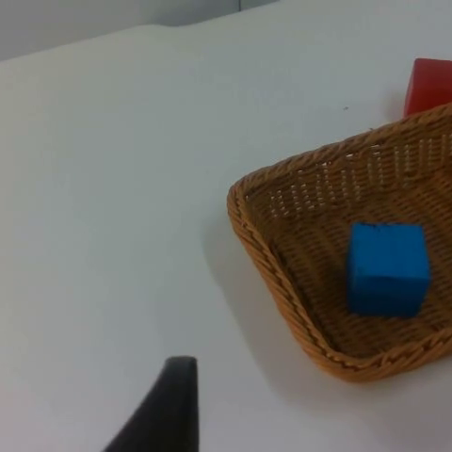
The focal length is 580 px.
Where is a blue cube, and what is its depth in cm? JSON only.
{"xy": [388, 268], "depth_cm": 40.3}
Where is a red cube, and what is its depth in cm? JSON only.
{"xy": [435, 85], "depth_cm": 54.6}
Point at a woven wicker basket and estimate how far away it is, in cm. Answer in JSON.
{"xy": [256, 227], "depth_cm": 44.4}
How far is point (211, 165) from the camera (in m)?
0.570
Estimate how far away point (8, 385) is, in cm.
43.2
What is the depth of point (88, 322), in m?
0.462
